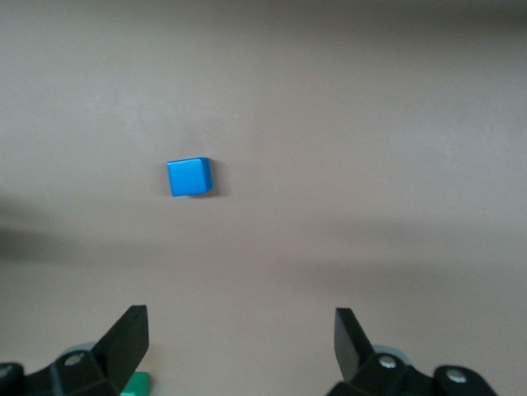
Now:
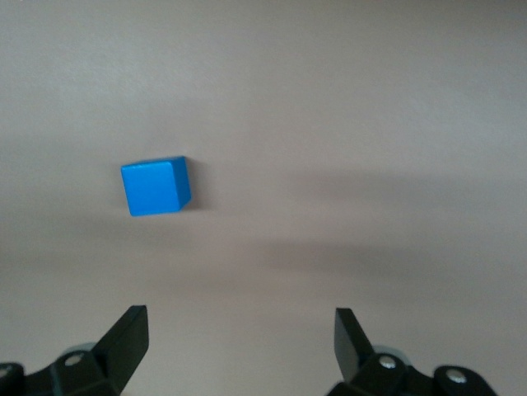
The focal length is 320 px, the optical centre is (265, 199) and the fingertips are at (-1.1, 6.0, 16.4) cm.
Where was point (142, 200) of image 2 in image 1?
[180, 184]
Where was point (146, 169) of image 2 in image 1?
[184, 163]
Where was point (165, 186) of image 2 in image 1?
[197, 176]
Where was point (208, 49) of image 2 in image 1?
[224, 84]
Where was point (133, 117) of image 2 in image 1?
[173, 131]
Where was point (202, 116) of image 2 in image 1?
[221, 130]
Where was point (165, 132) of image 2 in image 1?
[195, 141]
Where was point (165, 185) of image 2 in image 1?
[197, 175]
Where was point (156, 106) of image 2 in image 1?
[188, 123]
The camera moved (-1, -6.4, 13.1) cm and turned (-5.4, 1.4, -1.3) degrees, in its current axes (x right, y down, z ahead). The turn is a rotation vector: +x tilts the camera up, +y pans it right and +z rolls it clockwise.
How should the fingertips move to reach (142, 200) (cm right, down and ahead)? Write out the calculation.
Same point in image 1: (180, 184)
Lens distortion: small
Without the rotation = (180, 184) rotated by (5.4, -1.4, 1.3) degrees = (171, 151)
Shift in y = 151 − 200 = -49 px
Pixels from centre = 151 − 199 = -48 px
Depth = (focal length × move down − pixels from centre × move ahead) / shift = (320 × (-6.4) − (-48) × 13.1) / (-49) = (-2048 − (-628.8)) / (-49) = -1419.2 / (-49) = 29.0 cm
Right of the camera ≈ -11.3 cm
Down from the camera ≈ 0.1 cm
From the fingertips = (right, down, depth) − fingertips = (-11.3, 0.1, 29.0) − (-1.1, 6.0, 16.4) = (-10.2, -5.9, 12.6) cm
If I closed now, would that point be between the fingertips? no
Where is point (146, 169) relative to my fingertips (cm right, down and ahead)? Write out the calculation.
Same point in image 1: (184, 163)
Lens distortion: small
Without the rotation = (184, 163) rotated by (5.4, -1.4, 1.3) degrees = (175, 130)
Shift in y = 130 − 169 = -39 px
Pixels from centre = 130 − 199 = -69 px
Depth = (focal length × move down − pixels from centre × move ahead) / shift = (320 × (-6.4) − (-69) × 13.1) / (-39) = (-2048 − (-903.9)) / (-39) = -1144.1 / (-39) = 29.3 cm
Right of the camera = (x − centre x) × depth / focal length = (146 − 265) × 29.3 / 320 = -10.9 cm
Down from the camera = (y − centre y) × depth / focal length = (169 − 199) × 29.3 / 320 = -2.7 cm
From the fingertips = (right, down, depth) − fingertips = (-10.9, -2.7, 29.3) − (-1.1, 6.0, 16.4) = (-9.8, -8.7, 12.9) cm
If I closed now, would that point be between the fingertips? no
